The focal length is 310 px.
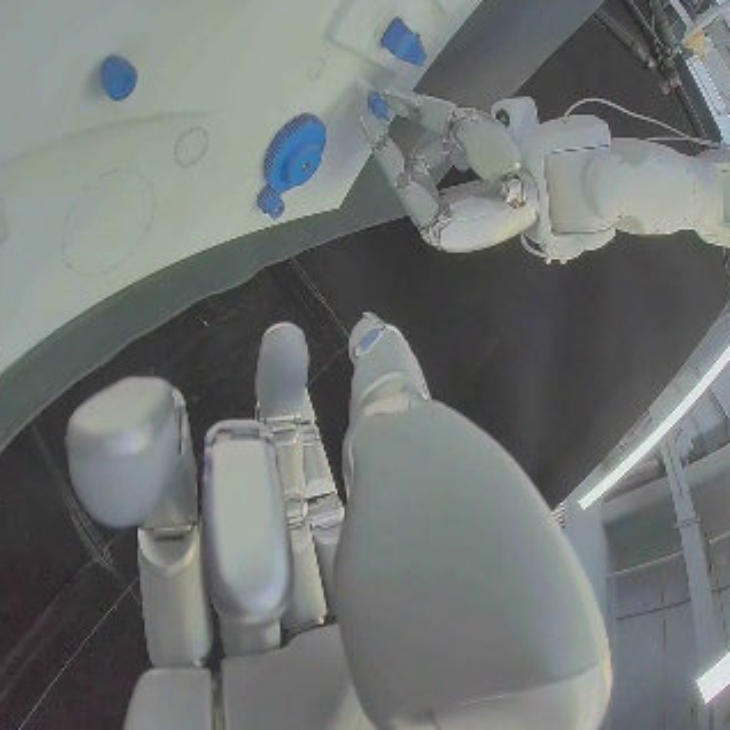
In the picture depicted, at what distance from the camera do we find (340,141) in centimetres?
30.2

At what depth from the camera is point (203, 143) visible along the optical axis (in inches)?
6.94

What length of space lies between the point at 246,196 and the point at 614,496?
3337 millimetres

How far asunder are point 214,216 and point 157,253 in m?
0.054

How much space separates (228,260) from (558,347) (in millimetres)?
902

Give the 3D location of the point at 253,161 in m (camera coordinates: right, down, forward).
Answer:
(-0.090, -0.135, 0.230)

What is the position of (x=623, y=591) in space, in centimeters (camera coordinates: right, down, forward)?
(219.9, 143.2, 173.1)

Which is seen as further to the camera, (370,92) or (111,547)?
(111,547)

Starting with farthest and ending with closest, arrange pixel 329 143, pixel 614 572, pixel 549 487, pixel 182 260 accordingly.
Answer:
1. pixel 614 572
2. pixel 549 487
3. pixel 329 143
4. pixel 182 260

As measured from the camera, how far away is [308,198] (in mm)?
348

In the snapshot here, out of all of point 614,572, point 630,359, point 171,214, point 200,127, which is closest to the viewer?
point 200,127

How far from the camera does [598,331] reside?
0.783 meters

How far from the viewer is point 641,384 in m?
0.773

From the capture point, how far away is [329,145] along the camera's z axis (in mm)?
295

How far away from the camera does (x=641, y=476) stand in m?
2.024

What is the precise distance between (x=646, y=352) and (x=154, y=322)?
1188mm

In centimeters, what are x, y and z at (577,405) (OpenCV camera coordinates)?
(69.0, 8.1, 86.2)

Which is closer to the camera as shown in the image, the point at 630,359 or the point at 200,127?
the point at 200,127

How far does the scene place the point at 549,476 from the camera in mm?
957

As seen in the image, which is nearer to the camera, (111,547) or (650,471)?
(111,547)

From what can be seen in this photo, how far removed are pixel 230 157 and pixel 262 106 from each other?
0.124 feet

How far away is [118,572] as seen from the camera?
52.6cm

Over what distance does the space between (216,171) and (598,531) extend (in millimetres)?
3062
